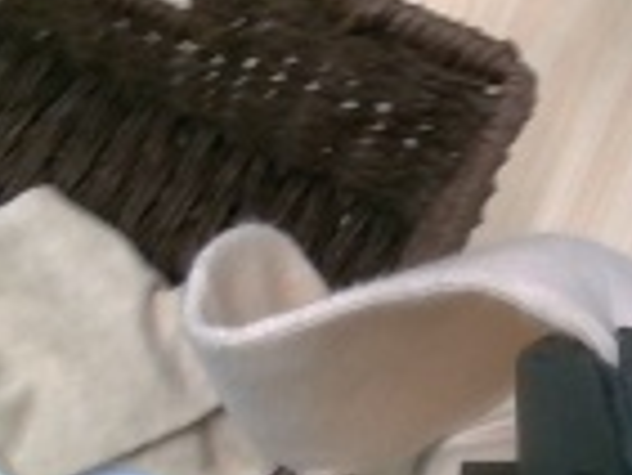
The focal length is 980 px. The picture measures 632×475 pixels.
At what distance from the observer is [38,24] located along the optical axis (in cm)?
34.1

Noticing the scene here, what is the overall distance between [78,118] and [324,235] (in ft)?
0.296

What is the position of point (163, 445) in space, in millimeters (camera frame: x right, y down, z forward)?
(-43, 62, 295)

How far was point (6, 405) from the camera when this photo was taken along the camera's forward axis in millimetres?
299

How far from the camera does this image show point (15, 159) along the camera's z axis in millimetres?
348

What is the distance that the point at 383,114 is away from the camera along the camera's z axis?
0.284 m

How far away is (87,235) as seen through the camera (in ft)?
1.009

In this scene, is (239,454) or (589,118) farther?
(589,118)

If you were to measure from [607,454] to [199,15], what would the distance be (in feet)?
0.734

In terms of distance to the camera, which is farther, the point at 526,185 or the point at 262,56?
the point at 526,185

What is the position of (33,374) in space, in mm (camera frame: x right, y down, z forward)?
(-79, 40, 300)

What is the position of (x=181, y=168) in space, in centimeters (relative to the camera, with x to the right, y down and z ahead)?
(-4.3, -2.3, 35.1)

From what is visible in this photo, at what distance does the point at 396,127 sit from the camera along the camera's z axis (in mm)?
289

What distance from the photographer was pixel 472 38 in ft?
0.797

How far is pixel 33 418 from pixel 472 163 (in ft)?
0.497

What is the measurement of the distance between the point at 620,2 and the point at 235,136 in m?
0.175

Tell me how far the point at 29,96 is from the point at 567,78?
19.6 centimetres

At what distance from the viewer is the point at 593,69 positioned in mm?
390

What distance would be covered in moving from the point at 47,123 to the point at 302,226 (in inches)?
3.54

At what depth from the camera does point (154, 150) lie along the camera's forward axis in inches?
13.82

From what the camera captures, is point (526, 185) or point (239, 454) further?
point (526, 185)
